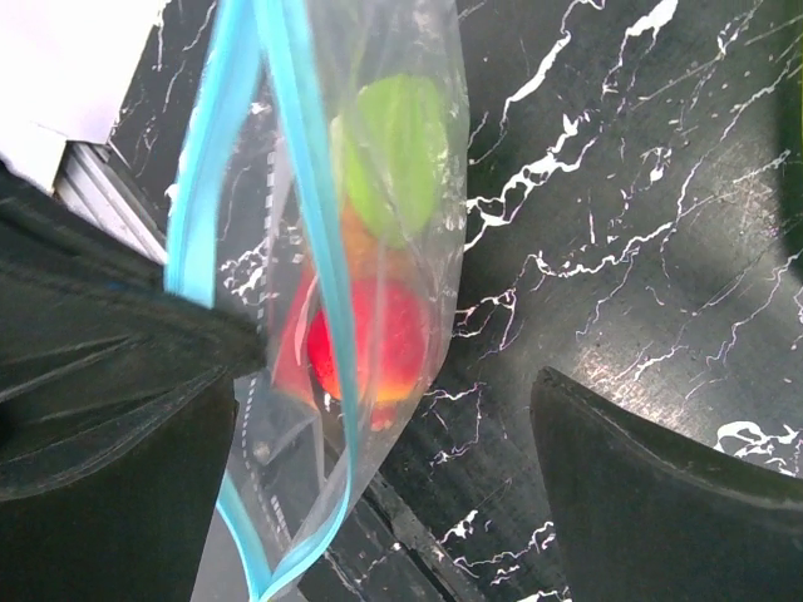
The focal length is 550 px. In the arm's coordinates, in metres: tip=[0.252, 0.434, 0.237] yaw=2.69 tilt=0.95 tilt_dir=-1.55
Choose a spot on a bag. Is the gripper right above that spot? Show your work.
Bag: pixel (330, 243)
Where the gripper would land: (574, 318)
Error right in the picture: about 0.000 m
Error up in the picture: about 0.035 m
Picture right, in the arm's axes = (cos(yaw), sin(yaw)) = (cos(2.69), sin(2.69)) = (-0.900, 0.436)
Picture up, in the arm's axes = (-sin(yaw), cos(yaw)) = (-0.436, -0.900)
Move = error right * picture right + error up * picture up = 0.000 * (-0.900, 0.436) + 0.035 * (-0.436, -0.900) = (-0.015, -0.032) m
Target = tip + move = (0.252, 0.434) + (-0.015, -0.032) = (0.237, 0.402) m
Length of the move = sqrt((-0.015)^2 + (-0.032)^2) = 0.035 m
Lined up (within 0.02 m)? 0.035 >= 0.02, so no
